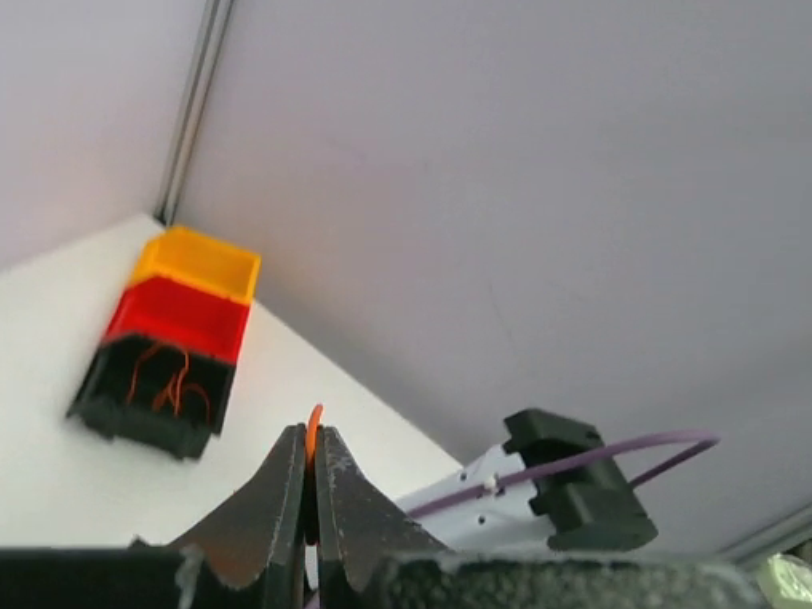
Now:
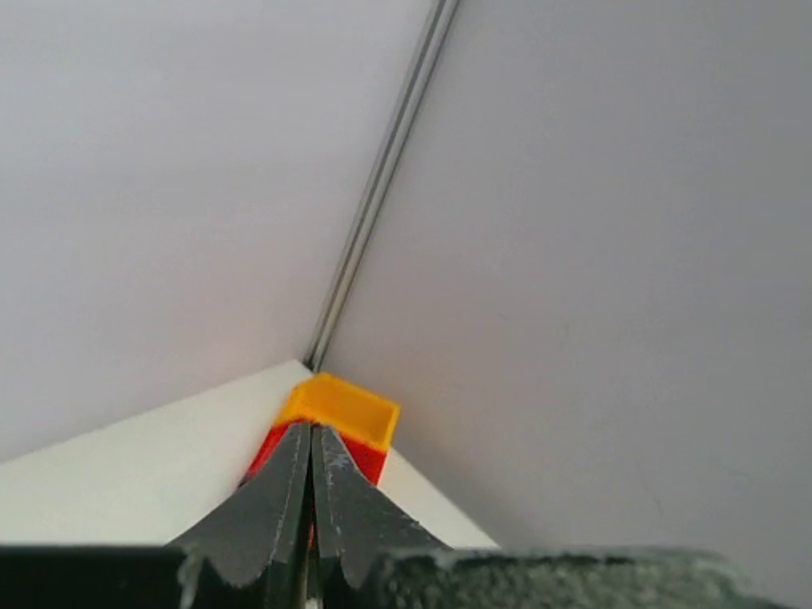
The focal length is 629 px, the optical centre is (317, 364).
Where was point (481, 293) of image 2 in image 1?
[337, 128]
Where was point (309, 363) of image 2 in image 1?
[160, 216]
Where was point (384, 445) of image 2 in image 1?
[247, 298]
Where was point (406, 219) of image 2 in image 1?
[252, 46]
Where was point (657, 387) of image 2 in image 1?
[509, 218]
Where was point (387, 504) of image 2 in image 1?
on the gripper
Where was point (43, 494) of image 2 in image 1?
out of view
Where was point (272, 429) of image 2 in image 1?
[127, 290]
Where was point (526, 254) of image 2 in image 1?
[381, 83]
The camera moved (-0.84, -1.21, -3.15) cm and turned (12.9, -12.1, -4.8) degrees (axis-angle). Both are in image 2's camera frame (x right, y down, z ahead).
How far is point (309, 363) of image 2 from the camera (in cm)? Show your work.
Match in image 1: (160, 216)
Lens distortion: small
With the camera's turn undone = (160, 216) rotated by (-12.9, 12.1, 4.8) degrees = (305, 356)
Parallax in y = 356 - 363 = -7 px, too small to triangulate
Depth ~ 120.5 cm
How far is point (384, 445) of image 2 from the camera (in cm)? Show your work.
Match in image 1: (247, 298)
Lens distortion: small
With the camera's turn undone = (247, 298) rotated by (-12.9, 12.1, 4.8) degrees = (381, 441)
Parallax in y = 441 - 445 = -4 px, too small to triangulate
Depth ~ 95.1 cm
